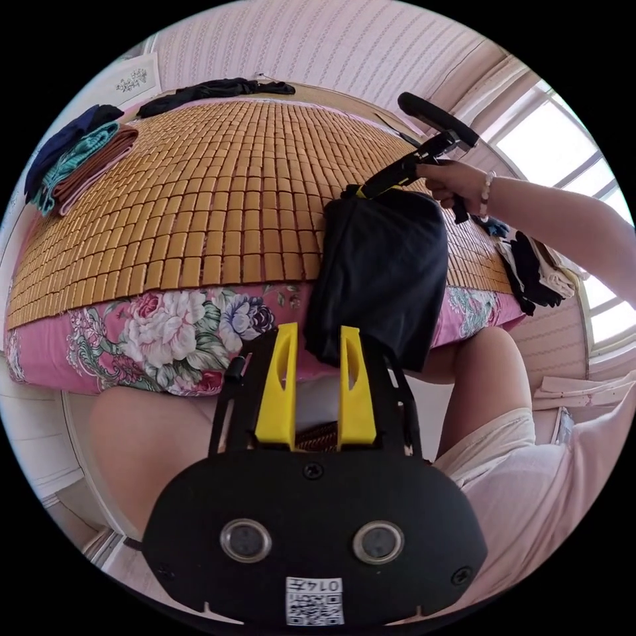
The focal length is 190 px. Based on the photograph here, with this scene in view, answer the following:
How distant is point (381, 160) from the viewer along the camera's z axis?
398mm

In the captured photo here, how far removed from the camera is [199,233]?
19.0 centimetres

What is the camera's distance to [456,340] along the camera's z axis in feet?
1.126

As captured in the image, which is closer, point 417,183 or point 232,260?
point 232,260

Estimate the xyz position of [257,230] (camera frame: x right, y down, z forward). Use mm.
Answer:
(-81, -121, 217)

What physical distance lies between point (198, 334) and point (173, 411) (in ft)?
0.323

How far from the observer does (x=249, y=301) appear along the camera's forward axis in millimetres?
195

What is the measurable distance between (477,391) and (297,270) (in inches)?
15.51

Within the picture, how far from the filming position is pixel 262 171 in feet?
0.818

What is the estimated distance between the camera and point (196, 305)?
0.574 feet

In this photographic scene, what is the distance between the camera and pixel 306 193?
0.261 m

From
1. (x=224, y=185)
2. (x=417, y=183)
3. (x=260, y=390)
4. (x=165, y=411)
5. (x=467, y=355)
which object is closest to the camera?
(x=260, y=390)

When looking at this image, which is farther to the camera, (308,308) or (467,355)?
(467,355)

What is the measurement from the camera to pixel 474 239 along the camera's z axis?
443 millimetres

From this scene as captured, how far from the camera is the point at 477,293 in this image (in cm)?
36.1

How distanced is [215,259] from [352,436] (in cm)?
22.1

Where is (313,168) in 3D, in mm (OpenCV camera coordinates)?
(-13, -305, 291)

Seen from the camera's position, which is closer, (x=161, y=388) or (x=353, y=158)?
(x=161, y=388)

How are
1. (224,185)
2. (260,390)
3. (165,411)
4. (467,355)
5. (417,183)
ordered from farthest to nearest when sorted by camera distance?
(417,183) → (467,355) → (224,185) → (165,411) → (260,390)

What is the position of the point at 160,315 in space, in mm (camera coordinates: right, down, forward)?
(-173, -9, 158)

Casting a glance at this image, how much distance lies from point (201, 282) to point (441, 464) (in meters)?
0.446

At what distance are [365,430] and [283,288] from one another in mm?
178

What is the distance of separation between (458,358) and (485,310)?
0.148 meters
